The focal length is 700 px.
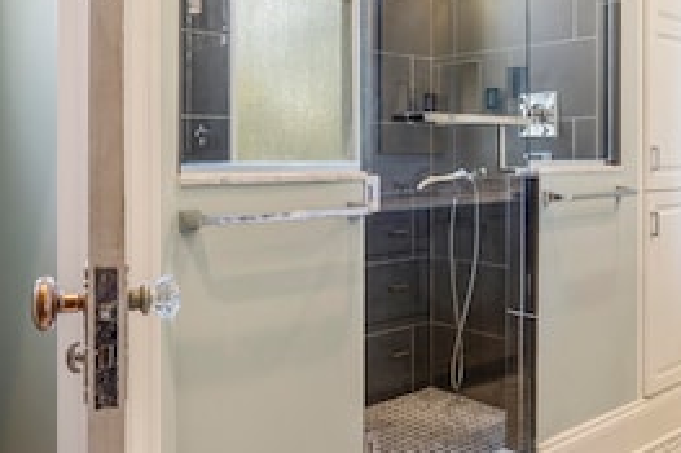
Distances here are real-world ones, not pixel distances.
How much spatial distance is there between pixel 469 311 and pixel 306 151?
123 centimetres

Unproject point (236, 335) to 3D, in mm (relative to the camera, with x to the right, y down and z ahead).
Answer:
(-225, 231, 1553)

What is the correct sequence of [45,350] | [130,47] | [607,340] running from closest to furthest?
1. [130,47]
2. [45,350]
3. [607,340]

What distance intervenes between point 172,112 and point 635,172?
6.28ft

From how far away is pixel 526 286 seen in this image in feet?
7.85

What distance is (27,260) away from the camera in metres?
1.75

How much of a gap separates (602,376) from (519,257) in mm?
578

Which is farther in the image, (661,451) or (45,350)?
(661,451)

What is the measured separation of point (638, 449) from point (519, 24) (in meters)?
1.73

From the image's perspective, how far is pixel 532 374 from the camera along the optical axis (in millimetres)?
2381

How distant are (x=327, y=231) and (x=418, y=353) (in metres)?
1.43

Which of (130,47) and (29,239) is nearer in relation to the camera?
(130,47)

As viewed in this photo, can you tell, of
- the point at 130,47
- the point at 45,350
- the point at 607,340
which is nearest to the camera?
the point at 130,47

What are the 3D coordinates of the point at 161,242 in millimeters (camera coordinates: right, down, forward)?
(-346, 24, 1362)

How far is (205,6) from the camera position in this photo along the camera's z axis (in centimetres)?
158

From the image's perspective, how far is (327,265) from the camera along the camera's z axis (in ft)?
5.61

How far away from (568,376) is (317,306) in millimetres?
1186

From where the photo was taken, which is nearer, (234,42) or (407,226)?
(234,42)

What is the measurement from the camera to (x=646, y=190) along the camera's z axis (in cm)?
268

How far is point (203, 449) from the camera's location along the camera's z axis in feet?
4.98

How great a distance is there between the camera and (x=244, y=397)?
1.58 metres

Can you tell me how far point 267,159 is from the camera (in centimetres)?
172

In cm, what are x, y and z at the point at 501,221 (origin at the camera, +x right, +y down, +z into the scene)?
(58, -3, 251)
